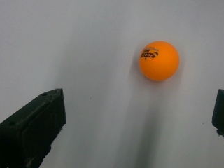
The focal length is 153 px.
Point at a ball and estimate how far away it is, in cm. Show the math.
Pixel: (159, 61)
Edge pixels: (139, 60), (179, 60)
Size in pixels = 179 - 139 = 40 px
Real size ≈ 3.9 cm
Distance from the camera = focal length * real size / size in pixels = 153 * 3.9 / 40 = 14.9 cm
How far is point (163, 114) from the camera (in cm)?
16.8
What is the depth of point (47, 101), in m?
0.071
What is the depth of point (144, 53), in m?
0.147
